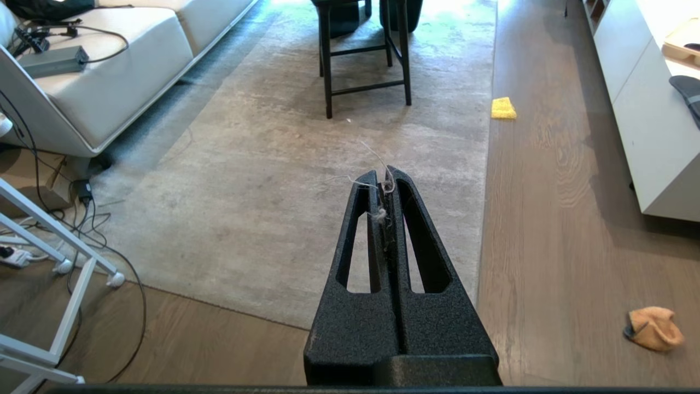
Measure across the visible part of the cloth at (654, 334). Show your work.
Actual span ≈ 12.0 cm
Edge pixels: (654, 306), (654, 351)
Apparent span = 351 - 306 = 45 px
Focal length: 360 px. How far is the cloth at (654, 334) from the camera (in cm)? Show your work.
Distance from the camera = focal length × actual span / apparent span = 360 × 12.0 / 45 = 96.0 cm
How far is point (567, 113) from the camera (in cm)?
163.0
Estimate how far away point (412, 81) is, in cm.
185.5
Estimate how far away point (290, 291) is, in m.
1.18
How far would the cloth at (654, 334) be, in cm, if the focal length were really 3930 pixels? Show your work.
Distance from the camera = focal length × actual span / apparent span = 3930 × 12.0 / 45 = 1048.0 cm
